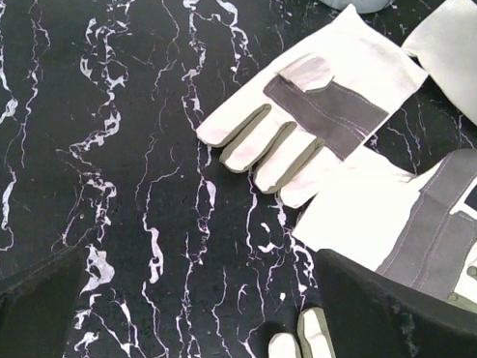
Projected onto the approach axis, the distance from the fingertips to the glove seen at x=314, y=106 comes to 266 millimetres.
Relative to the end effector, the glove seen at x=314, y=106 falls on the right.
